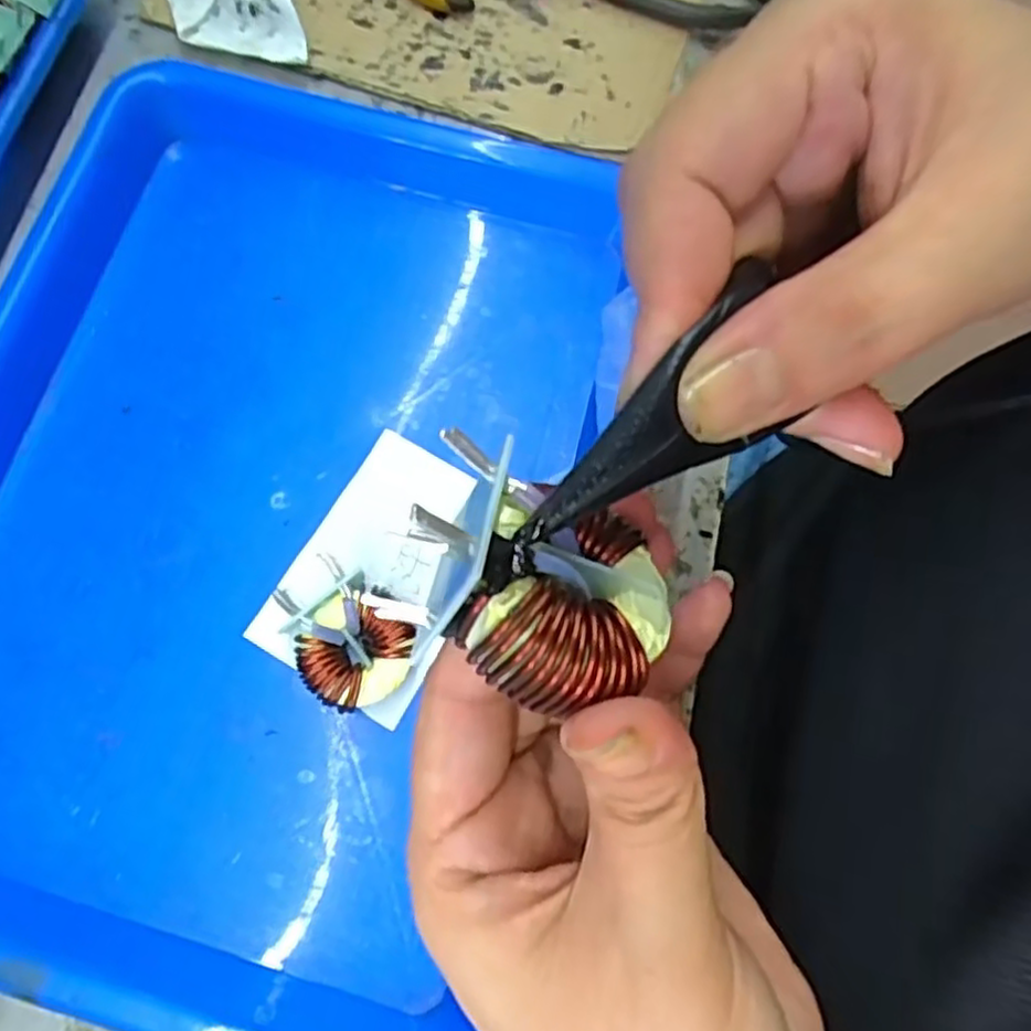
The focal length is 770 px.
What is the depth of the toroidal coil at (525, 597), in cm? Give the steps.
Edge pixels: (401, 647), (667, 647)
Actual size ≈ 4.5 cm
Size in pixels = 667 − 401 = 266 px
Depth = focal length × actual size ÷ size in pixels = 770 × 4.5 ÷ 266 = 13.0 cm
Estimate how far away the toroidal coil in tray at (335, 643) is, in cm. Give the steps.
Edge pixels: (280, 587), (377, 702)
Actual size ≈ 5.3 cm
Size in pixels = √((377 − 280)² + (702 − 587)²) = 150 px
Depth = focal length × actual size ÷ size in pixels = 770 × 5.3 ÷ 150 = 27.2 cm
